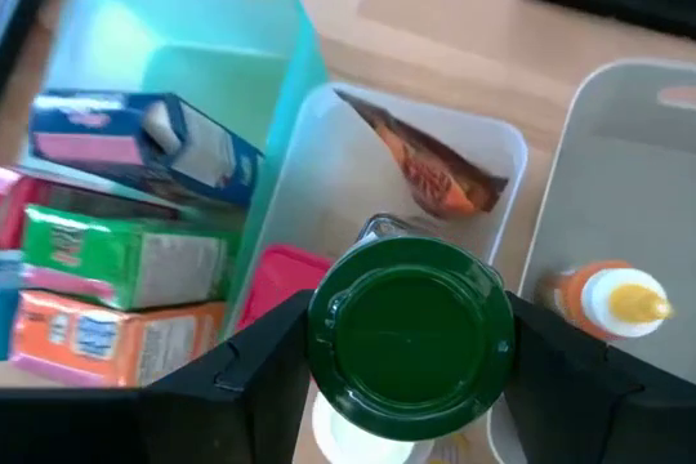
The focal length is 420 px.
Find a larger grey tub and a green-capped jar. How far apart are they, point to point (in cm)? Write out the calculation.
Larger grey tub: at (668, 154), depth ≈ 24.7 cm
Green-capped jar: at (411, 328), depth ≈ 8.6 cm
Offset in the image plane ≈ 18.6 cm
Depth offset = 24.7 − 8.6 = 16.1 cm
Total distance = √(offset in the image plane² + depth offset²) = √(18.6² + 16.1²) = 24.6 cm
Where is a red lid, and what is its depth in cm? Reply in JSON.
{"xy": [289, 279], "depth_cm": 21.3}
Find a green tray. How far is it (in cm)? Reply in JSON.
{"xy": [204, 65], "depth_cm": 33.9}
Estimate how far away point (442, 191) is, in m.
0.213
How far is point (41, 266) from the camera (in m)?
0.199
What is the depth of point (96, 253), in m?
0.193
